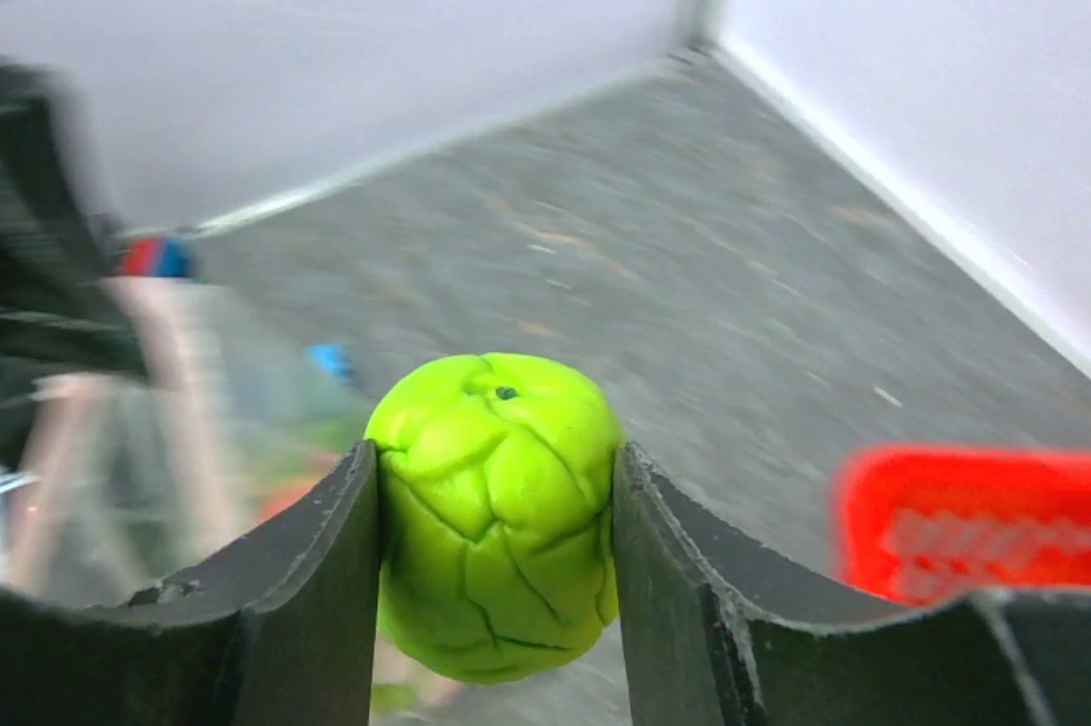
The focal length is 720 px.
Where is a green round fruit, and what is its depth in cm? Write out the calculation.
Location: (491, 429)
Edges: (494, 354), (494, 681)
Size in pixels = 681 - 354 = 327 px
True size ≈ 6.4 cm
Depth = focal length * true size / size in pixels = 720 * 6.4 / 327 = 14.1 cm
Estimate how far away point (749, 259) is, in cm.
65.8
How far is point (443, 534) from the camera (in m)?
0.12
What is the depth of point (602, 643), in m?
0.48
